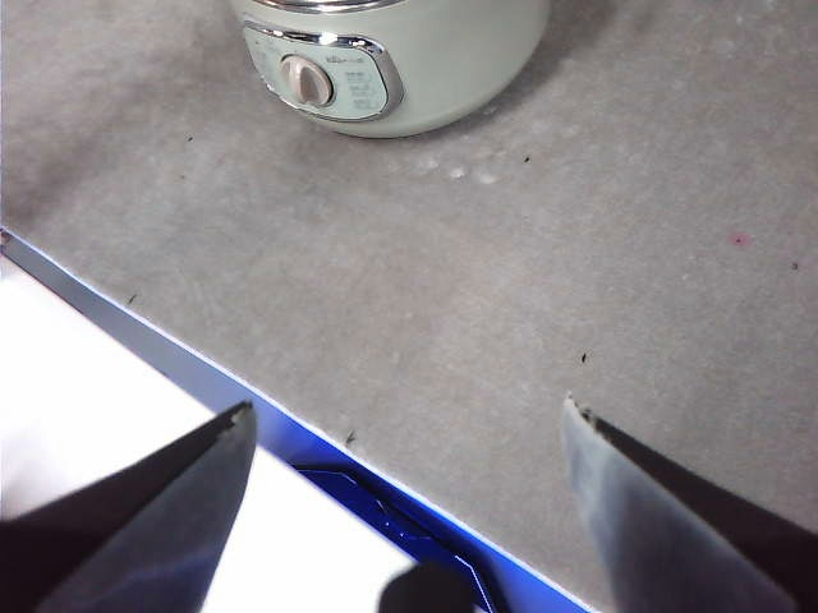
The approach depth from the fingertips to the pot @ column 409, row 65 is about 30.6 centimetres.
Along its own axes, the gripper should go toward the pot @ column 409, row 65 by 0.6 centimetres left and 8.2 centimetres up.
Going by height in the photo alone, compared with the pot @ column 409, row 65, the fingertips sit lower.
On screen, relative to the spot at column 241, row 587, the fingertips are higher.
